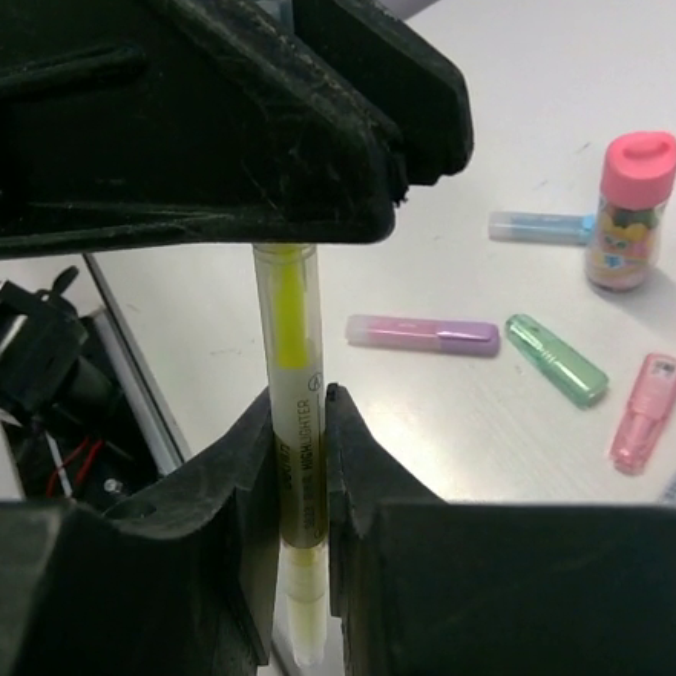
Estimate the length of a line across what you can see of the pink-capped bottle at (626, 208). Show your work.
Real size ≈ 3.8 cm
Edges: (600, 203), (661, 216)
Size in pixels = √((661 - 600)² + (216 - 203)²) = 62 px
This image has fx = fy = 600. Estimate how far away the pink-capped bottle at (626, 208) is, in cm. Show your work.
Distance = focal length × real size / size in pixels = 600 × 3.8 / 62 = 36.8 cm
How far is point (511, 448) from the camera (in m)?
0.410
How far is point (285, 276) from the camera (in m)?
0.093
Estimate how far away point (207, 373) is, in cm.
50.8
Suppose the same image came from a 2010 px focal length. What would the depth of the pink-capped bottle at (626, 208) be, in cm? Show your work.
Distance = focal length × real size / size in pixels = 2010 × 3.8 / 62 = 123.2 cm
